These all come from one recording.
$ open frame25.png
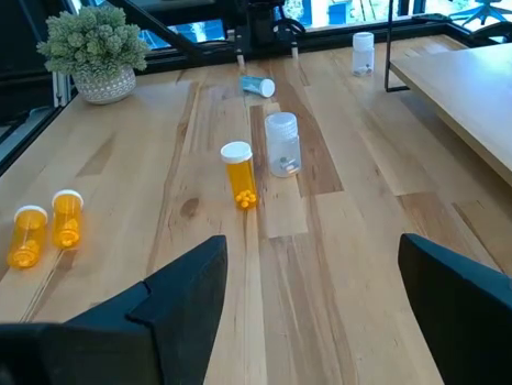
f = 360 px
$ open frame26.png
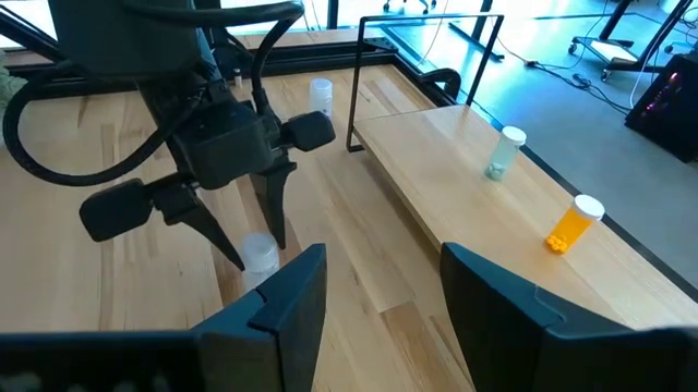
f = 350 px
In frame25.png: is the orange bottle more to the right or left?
left
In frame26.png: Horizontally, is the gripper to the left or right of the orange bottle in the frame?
left
